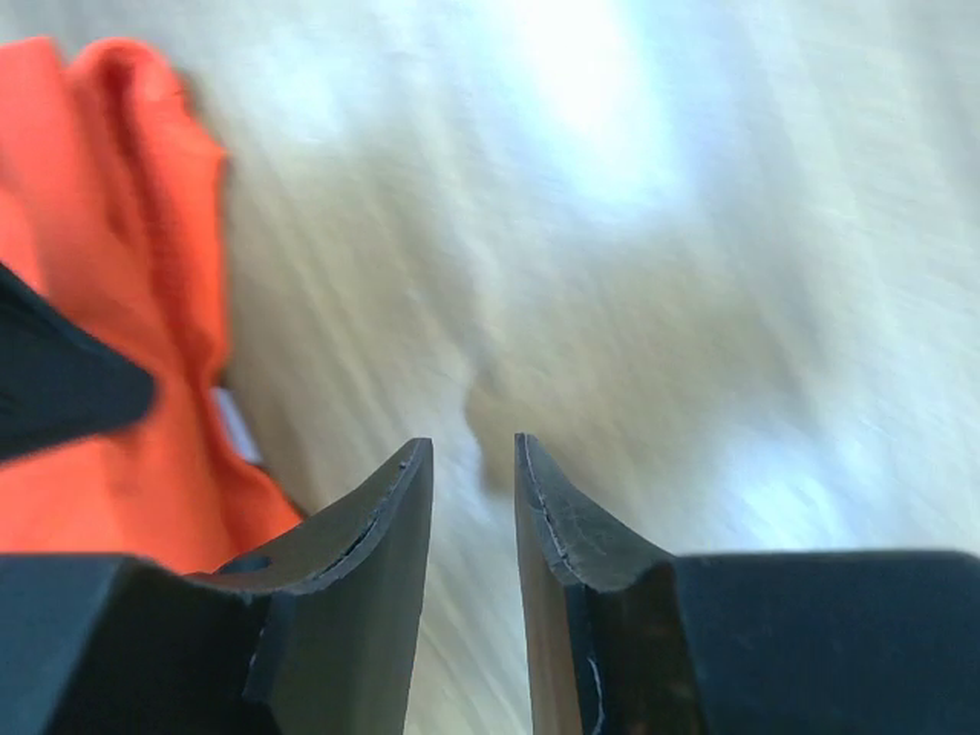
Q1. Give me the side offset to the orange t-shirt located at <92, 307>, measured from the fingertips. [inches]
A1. Left: 4.2 in

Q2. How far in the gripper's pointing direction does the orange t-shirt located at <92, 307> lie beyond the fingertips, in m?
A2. Roughly 0.042 m

